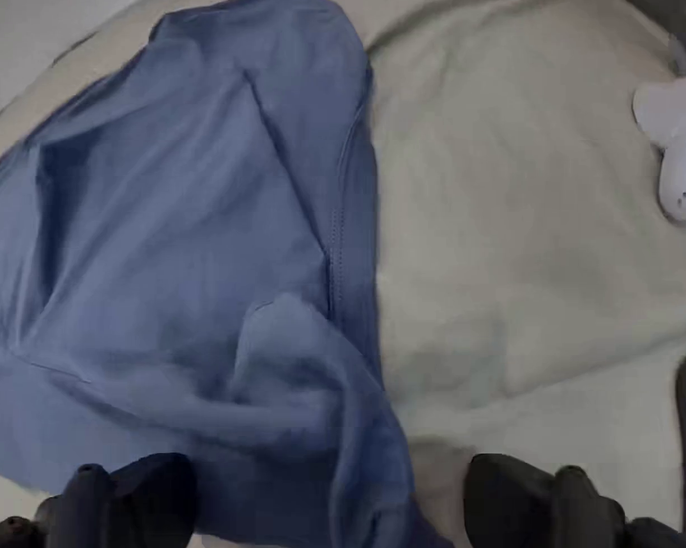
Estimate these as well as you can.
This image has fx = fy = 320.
Prompt: Where along the depth axis is the point at [473, 100], counting from the camera?
Response: 16.0 centimeters

Prompt: Camera distance of the point at [533, 162]?
Response: 14.2 centimeters

Prompt: the depth at the point at [474, 259]?
Response: 13.0 centimeters

Prompt: which is nearer, the point at [592, 215] or the point at [567, 112]
Response: The point at [592, 215]

Prompt: What's the spatial distance between the point at [533, 162] and the point at [474, 259]?
Response: 6.8 centimeters

Prompt: Tell me how much more distant the point at [501, 122] is than the point at [500, 258].
Response: 2.5 centimeters

Prompt: The point at [501, 122] and the point at [567, 112]: distance?
Response: 5.2 centimeters

